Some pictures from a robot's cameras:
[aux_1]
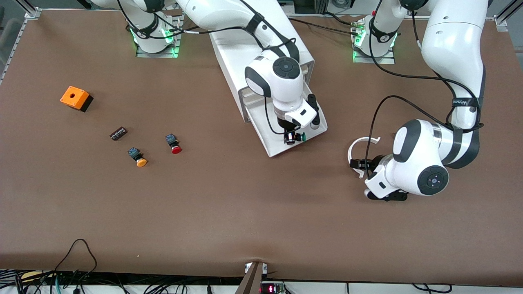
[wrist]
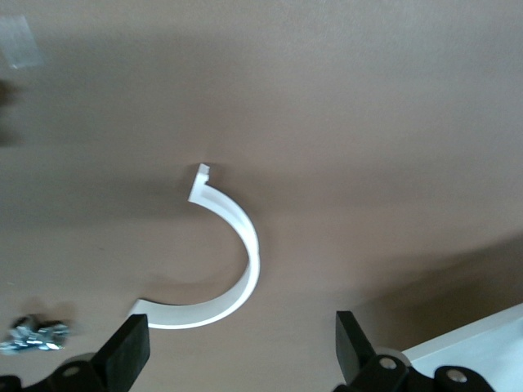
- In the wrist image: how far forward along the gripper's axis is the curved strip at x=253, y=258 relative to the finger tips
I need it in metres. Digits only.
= 0.121
